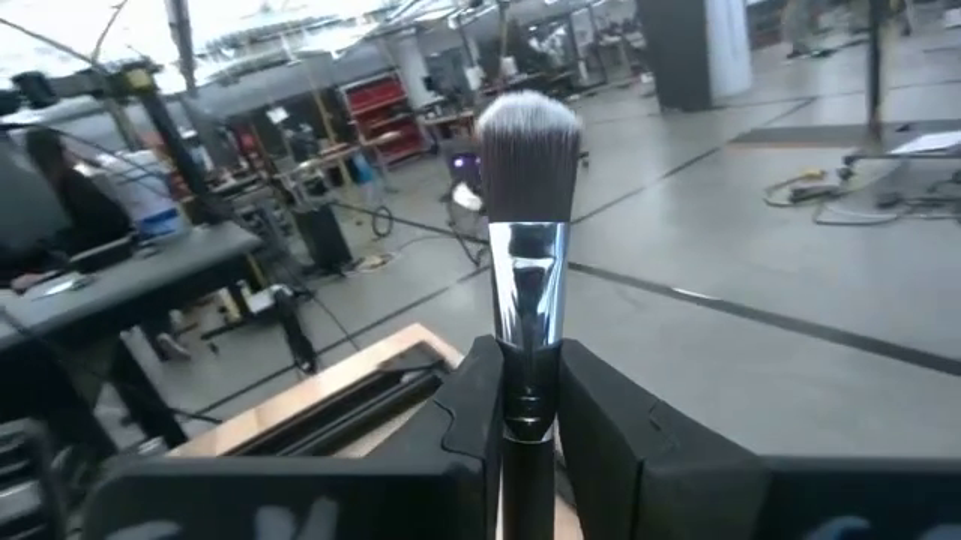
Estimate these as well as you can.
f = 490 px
gripper aperture needed for the thin dark brush? Roughly 1.9cm.
Judging by the image, how wide do you think the silver ferrule is? Roughly 1.3cm.
Along the viewing direction, how far away is the thin dark brush? Roughly 9.4cm.
Give me a length estimate for the silver ferrule. Roughly 4.5cm.
depth of the silver ferrule Roughly 9.8cm.
